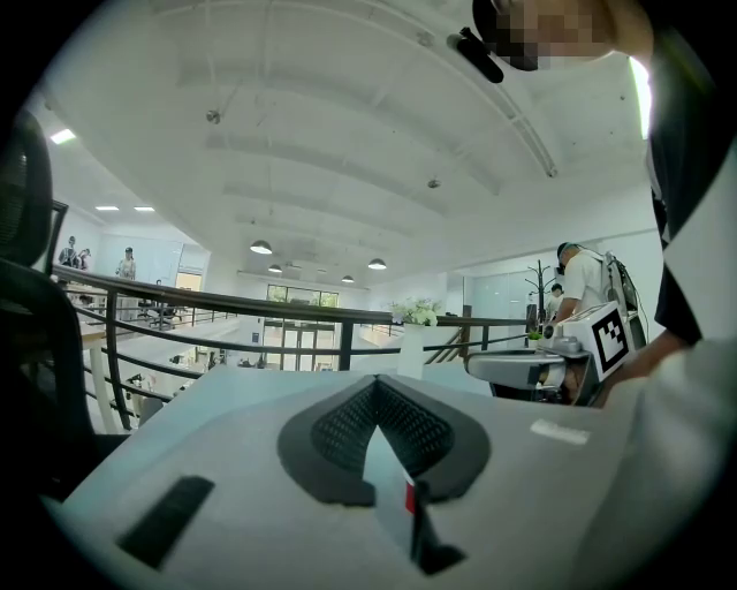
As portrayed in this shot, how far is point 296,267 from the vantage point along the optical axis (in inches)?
248.83

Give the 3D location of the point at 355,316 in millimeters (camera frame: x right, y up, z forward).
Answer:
(-97, -126, 942)

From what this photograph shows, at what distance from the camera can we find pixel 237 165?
2693 mm

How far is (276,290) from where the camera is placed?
6.140m

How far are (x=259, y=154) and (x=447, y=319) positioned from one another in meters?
4.237

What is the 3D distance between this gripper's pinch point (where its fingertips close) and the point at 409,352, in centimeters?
54.7

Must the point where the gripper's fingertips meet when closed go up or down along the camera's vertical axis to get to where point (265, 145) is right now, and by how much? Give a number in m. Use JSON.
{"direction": "up", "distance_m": 2.834}

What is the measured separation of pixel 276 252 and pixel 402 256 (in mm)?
4758

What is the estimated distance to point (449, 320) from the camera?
1.266 metres

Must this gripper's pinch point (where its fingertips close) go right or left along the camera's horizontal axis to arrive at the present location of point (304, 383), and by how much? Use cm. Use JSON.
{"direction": "left", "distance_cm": 25.1}

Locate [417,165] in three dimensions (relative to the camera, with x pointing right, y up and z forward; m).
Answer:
(0.863, 2.490, 2.883)

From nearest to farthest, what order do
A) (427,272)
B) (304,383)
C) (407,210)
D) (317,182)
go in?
(304,383)
(317,182)
(407,210)
(427,272)

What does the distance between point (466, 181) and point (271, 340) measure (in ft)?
28.502

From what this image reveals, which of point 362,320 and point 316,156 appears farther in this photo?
point 316,156

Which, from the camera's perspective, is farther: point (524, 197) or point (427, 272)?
point (427, 272)

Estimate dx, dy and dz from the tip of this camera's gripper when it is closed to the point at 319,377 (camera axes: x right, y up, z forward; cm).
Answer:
(-21.8, -27.9, 52.1)

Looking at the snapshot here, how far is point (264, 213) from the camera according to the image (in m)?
4.541

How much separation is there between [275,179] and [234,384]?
4.512 m

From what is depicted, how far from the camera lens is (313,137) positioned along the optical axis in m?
2.343

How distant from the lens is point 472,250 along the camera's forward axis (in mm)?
4236

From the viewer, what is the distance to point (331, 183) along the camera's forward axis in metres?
3.573

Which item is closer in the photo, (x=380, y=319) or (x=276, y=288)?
(x=380, y=319)

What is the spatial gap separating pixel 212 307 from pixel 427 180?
406.5cm

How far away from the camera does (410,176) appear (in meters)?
3.221

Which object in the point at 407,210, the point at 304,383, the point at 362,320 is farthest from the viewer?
the point at 407,210

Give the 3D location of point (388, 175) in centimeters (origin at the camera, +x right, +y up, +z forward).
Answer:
(33.0, 248.2, 325.4)

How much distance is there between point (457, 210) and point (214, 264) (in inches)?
289.53
